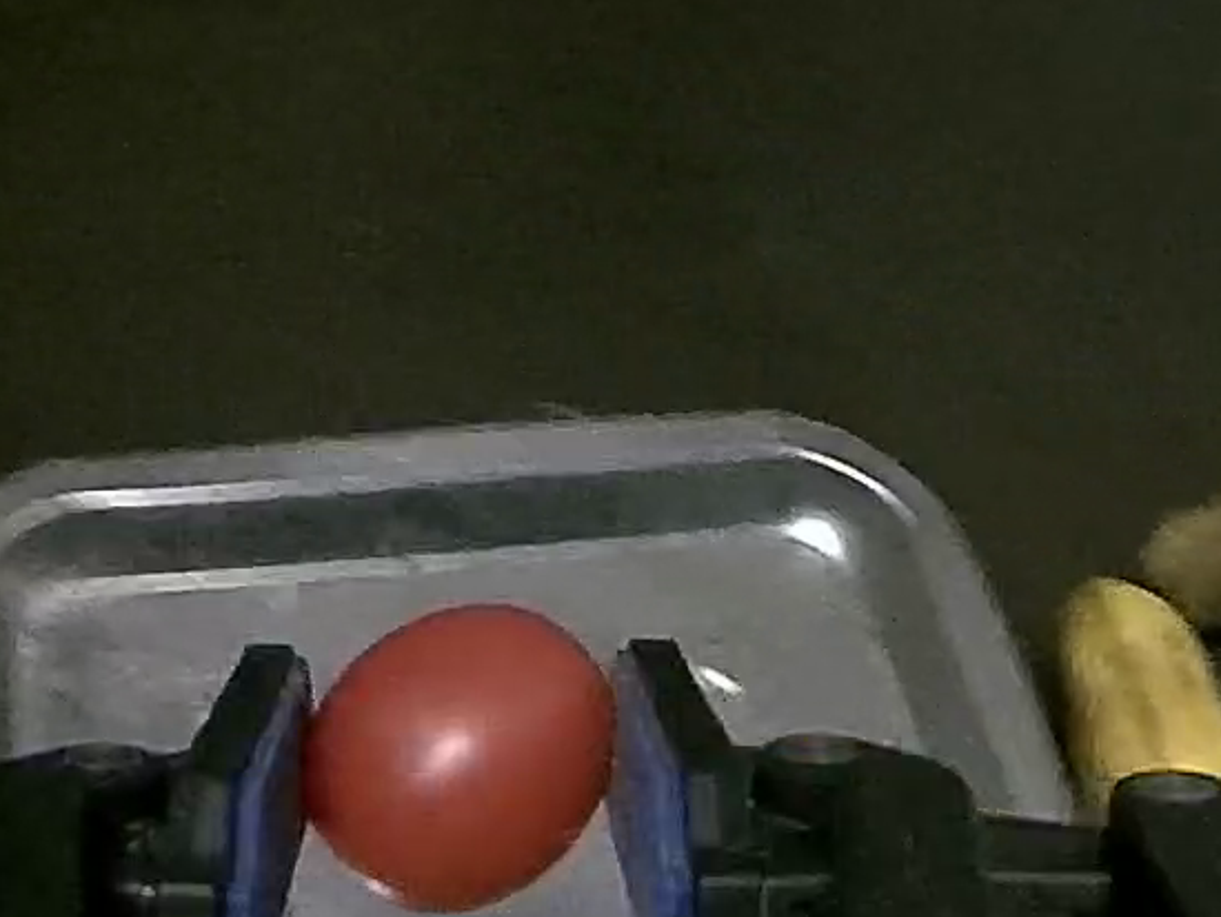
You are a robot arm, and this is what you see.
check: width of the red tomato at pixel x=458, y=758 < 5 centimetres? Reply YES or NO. YES.
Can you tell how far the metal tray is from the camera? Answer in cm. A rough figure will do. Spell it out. Thirty centimetres.
